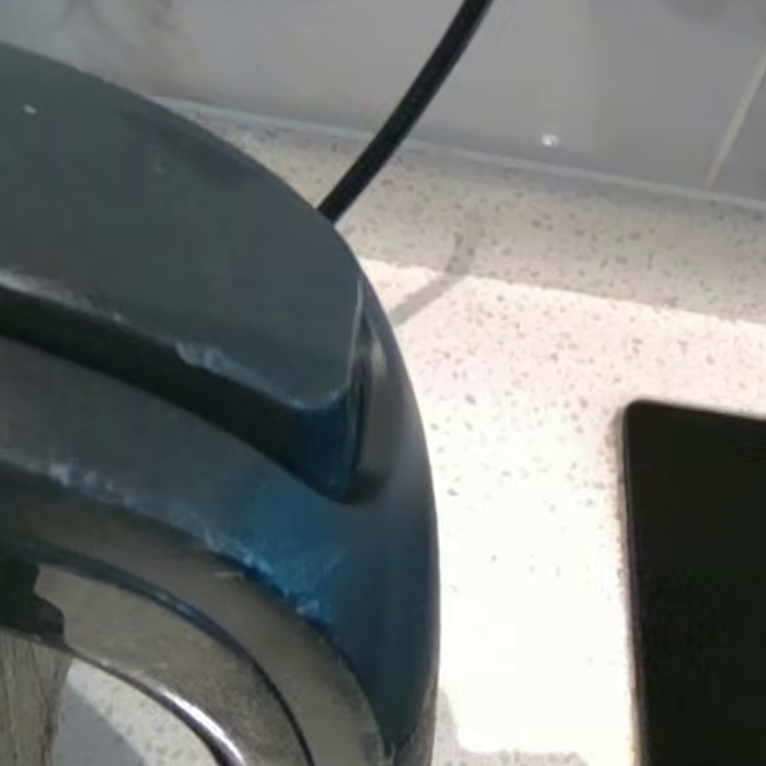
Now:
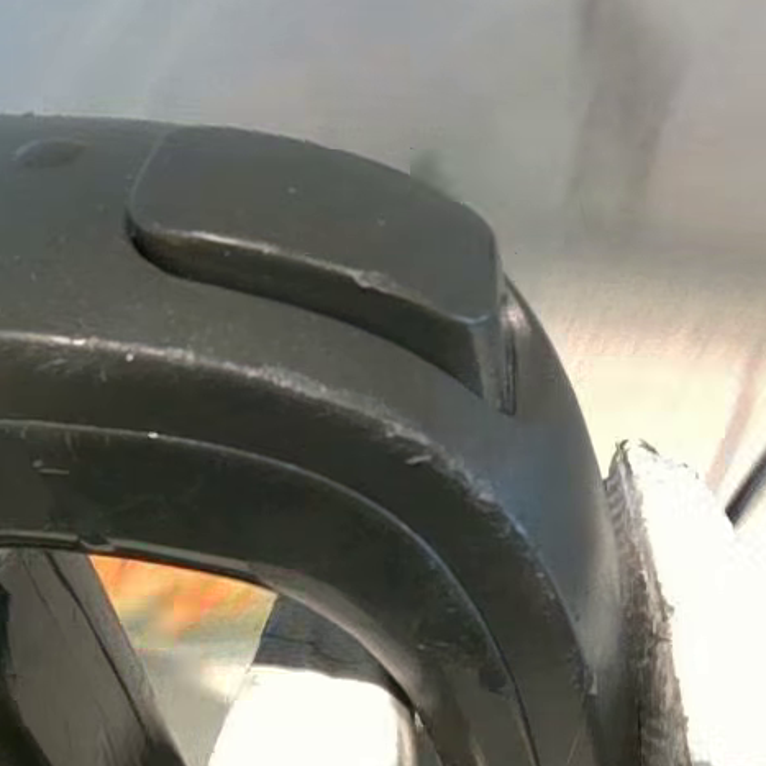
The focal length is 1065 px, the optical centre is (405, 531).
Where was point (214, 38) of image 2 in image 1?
out of view
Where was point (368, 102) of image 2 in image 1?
out of view
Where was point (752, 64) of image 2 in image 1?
out of view
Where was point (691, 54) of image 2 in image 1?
out of view
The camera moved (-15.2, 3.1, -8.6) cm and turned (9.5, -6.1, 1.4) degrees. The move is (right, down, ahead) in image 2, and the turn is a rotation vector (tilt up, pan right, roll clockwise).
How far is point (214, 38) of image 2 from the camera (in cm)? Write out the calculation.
Same point in image 1: out of view, so can't triangulate
Depth ~ 43.6 cm
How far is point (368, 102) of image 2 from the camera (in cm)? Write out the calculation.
Same point in image 1: out of view, so can't triangulate
Depth ~ 44.6 cm
